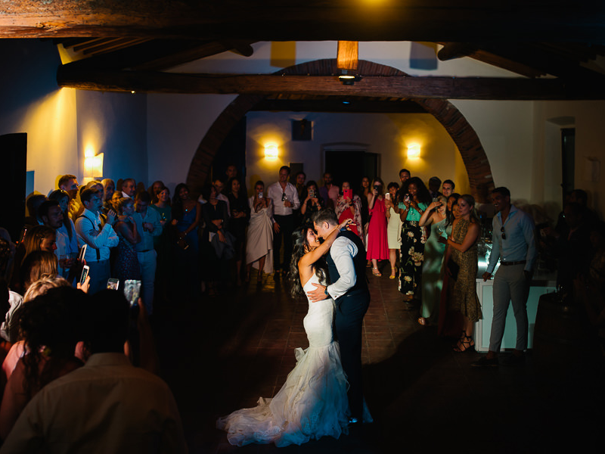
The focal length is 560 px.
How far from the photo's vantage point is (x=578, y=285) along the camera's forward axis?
4157mm

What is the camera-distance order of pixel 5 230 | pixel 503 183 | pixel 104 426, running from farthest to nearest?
1. pixel 503 183
2. pixel 5 230
3. pixel 104 426

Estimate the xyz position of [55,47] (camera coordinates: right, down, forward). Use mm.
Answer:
(-2696, -1962, 6216)

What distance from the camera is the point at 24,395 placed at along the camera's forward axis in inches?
81.1

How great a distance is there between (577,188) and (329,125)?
6.41 meters

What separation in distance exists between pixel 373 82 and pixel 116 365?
6.58 m

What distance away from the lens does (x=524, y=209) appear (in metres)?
8.99

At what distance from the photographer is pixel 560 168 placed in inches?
343

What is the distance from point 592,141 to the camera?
758 centimetres

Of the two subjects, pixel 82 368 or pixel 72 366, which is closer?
pixel 82 368

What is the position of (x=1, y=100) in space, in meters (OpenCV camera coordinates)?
(-2.67, -1.12, 5.05)

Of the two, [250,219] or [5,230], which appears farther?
[250,219]

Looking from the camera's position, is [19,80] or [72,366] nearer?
[72,366]

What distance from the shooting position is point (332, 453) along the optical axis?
11.5 feet

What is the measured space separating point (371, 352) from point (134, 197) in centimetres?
373

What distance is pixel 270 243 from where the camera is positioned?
849 cm

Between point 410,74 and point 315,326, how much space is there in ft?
19.4

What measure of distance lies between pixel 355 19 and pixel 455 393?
2.90 metres

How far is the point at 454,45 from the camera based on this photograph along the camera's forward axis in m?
7.77

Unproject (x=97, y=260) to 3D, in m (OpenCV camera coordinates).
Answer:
(-1.97, 0.32, 5.46)

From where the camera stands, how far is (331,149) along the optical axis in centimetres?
1308

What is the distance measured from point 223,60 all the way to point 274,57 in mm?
763

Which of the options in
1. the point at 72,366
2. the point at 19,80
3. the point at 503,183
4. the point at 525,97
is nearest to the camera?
the point at 72,366
